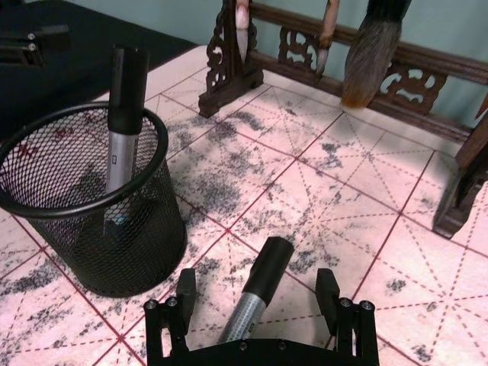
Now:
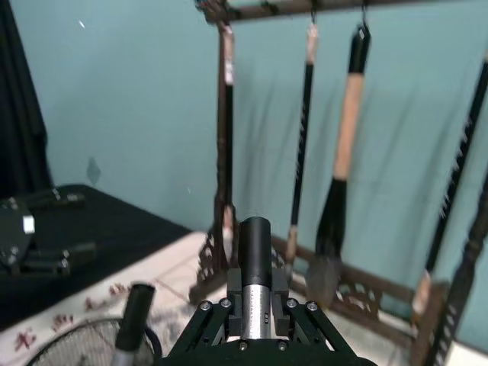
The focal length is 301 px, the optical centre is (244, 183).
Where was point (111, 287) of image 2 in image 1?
hidden
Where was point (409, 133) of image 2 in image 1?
out of view
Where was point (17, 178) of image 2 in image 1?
out of view
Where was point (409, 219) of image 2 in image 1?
out of view
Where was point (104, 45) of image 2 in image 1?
out of view
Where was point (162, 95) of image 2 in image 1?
out of view
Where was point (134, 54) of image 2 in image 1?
out of view
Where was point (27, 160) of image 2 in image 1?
out of view
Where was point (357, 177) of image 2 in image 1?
out of view
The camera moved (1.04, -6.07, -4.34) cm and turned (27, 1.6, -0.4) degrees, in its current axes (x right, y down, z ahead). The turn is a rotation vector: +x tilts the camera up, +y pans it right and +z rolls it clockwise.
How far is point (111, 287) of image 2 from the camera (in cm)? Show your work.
Match in image 1: hidden, so can't triangulate
Depth ≈ 34.9 cm
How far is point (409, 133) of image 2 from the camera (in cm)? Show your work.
Match in image 1: out of view, so can't triangulate
Depth ≈ 27.2 cm
